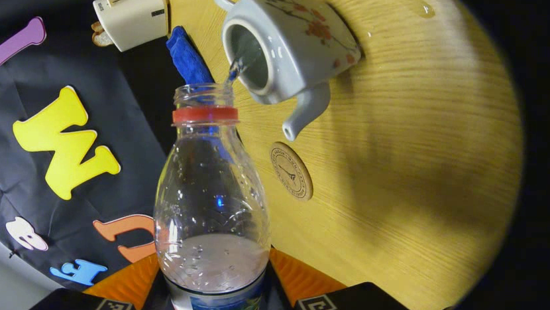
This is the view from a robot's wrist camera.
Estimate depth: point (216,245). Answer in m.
0.079 meters or so.
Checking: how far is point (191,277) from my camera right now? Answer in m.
It's roughly 0.074 meters from the lens.
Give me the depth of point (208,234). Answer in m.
Point (208,234) sits about 0.078 meters away.
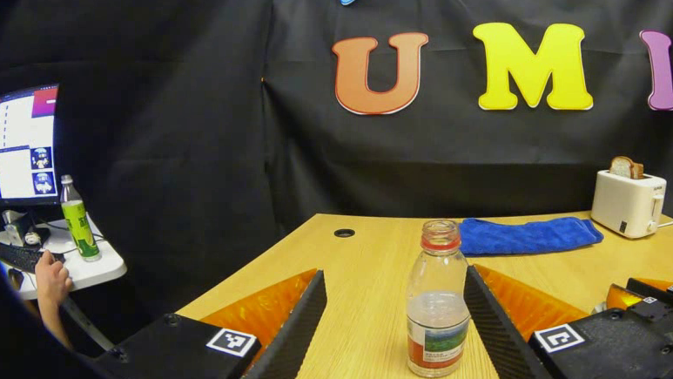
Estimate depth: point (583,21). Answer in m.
0.392 meters or so.
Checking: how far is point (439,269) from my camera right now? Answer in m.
It's roughly 0.179 meters from the lens.
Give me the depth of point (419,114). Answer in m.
Point (419,114) sits about 0.676 meters away.
